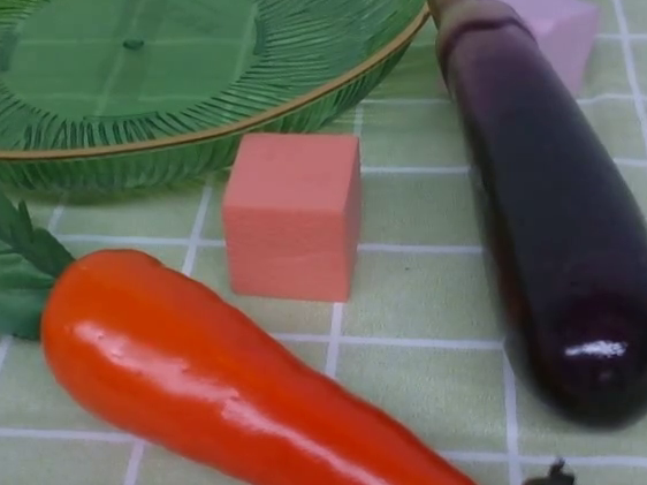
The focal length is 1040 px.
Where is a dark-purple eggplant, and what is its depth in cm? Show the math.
Pixel: (585, 292)
Endpoints: (478, 212), (623, 178)
Size in the image = √((623 - 478)² + (212 - 178)²) = 149 px
Actual size ≈ 3.8 cm
Depth = focal length × actual size / size in the image = 1040 × 3.8 / 149 = 26.5 cm
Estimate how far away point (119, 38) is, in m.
0.42
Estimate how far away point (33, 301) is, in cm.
27.9
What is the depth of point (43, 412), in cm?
28.6
